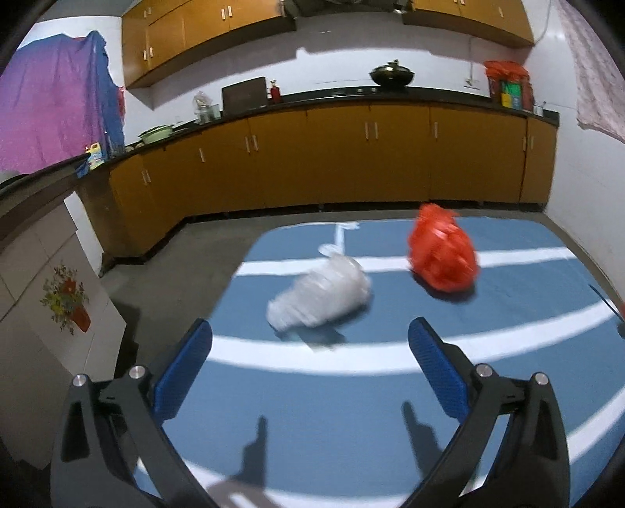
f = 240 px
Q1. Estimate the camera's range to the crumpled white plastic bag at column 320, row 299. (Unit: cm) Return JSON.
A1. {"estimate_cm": 20.3}

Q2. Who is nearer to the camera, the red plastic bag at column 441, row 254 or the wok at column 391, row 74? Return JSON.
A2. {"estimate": "red plastic bag"}

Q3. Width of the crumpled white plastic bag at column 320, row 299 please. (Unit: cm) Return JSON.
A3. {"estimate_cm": 4.8}

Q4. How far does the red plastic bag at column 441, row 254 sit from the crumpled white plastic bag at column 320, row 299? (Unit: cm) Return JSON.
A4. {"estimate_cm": 12.6}

